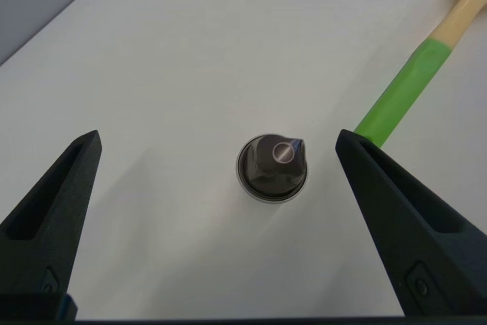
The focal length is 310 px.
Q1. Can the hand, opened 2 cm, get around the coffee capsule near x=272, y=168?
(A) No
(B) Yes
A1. A

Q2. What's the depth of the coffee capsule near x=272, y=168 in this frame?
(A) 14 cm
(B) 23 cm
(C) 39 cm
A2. A

